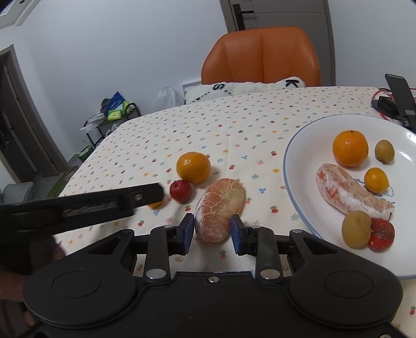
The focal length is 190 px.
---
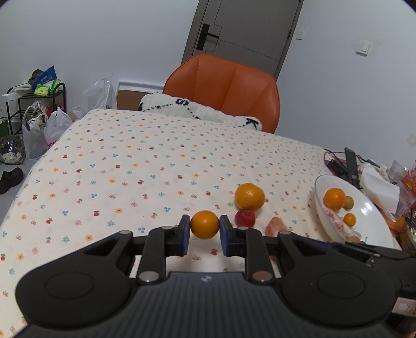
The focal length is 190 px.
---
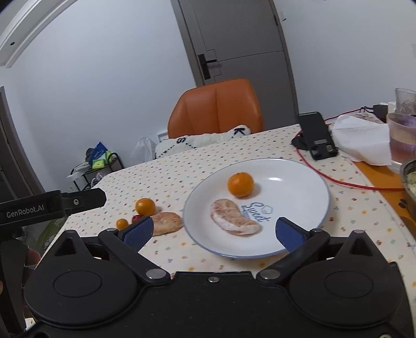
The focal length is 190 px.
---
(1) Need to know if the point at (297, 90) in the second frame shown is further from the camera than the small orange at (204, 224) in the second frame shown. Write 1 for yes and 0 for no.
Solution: 1
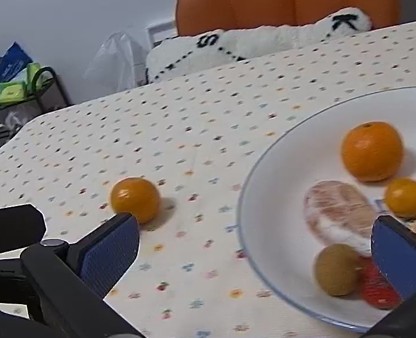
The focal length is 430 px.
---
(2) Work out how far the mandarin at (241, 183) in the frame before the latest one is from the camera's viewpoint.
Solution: 11.8 inches
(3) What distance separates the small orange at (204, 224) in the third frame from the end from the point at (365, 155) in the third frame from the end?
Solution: 42.3 inches
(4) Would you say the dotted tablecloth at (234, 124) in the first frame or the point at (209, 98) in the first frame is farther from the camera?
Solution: the point at (209, 98) in the first frame
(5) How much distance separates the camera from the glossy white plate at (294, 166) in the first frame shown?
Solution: 6.4 inches
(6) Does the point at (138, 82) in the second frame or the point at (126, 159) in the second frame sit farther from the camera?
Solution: the point at (138, 82) in the second frame
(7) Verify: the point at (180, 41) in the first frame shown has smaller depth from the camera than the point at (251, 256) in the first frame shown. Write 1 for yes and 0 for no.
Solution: 0
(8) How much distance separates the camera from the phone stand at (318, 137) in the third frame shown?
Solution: 14.5 inches
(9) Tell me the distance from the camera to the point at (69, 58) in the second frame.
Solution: 42.8 inches
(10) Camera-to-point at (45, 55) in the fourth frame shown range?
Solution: 74.7 inches
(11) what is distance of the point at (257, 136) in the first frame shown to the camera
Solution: 10.7 inches
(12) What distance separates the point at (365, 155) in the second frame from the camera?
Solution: 30.5 inches
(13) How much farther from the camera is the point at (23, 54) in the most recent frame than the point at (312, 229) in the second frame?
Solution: 64.0 inches
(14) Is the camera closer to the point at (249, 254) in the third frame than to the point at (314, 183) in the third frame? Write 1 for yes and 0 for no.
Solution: 1
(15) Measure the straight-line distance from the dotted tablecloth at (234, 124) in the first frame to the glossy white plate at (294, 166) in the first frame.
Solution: 6.8 inches
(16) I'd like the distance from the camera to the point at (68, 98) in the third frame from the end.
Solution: 51.0 inches
